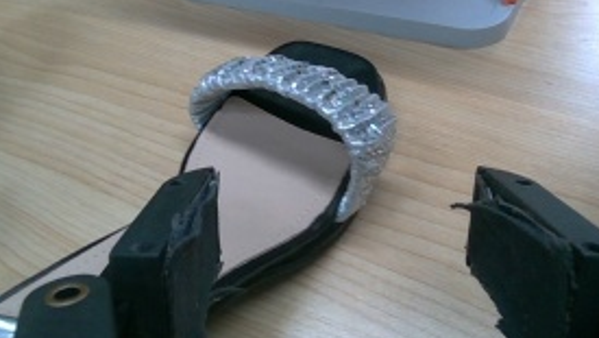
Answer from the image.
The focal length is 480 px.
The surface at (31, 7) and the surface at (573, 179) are 40.1 centimetres apart.
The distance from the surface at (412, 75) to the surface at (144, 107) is 14.8 centimetres.
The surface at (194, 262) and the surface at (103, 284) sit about 1.7 centimetres from each other.
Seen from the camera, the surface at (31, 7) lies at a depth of 38.1 centimetres.
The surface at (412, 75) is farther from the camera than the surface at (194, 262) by 17.0 centimetres.
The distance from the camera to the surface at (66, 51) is 32.5 centimetres.
